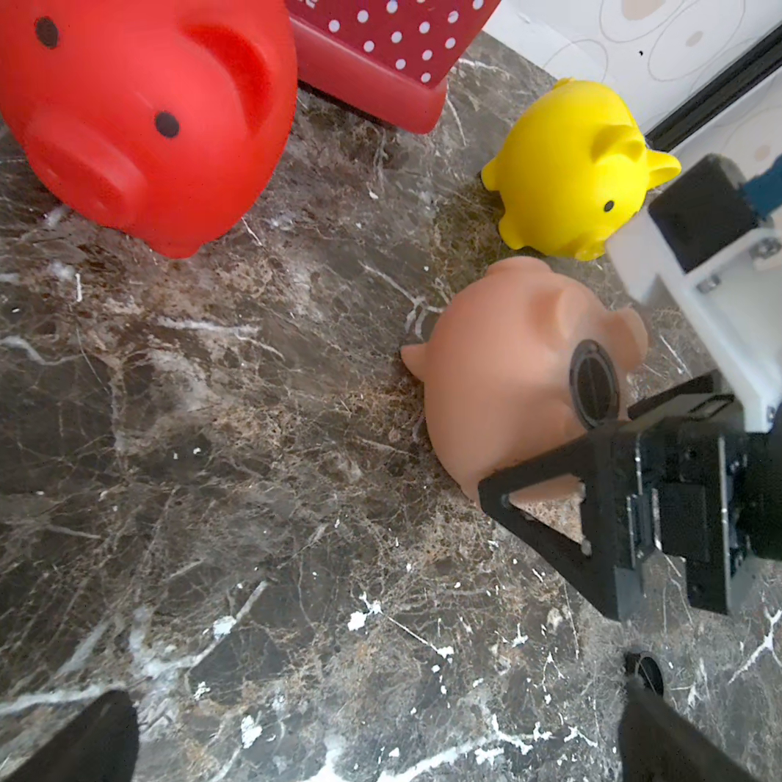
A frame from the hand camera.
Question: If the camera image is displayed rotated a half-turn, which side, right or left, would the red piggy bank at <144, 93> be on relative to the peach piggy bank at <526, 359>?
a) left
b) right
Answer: b

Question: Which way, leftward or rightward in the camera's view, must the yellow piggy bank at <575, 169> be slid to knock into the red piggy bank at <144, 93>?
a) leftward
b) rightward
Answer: a

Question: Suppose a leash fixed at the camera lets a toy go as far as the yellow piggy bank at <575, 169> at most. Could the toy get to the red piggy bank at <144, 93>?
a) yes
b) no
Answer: a

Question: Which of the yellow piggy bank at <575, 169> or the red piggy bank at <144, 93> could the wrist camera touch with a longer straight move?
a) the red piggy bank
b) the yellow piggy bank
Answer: b

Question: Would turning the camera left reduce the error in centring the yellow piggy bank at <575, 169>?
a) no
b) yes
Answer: a

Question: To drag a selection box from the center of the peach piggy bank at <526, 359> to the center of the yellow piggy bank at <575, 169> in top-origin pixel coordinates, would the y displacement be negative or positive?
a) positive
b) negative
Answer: b

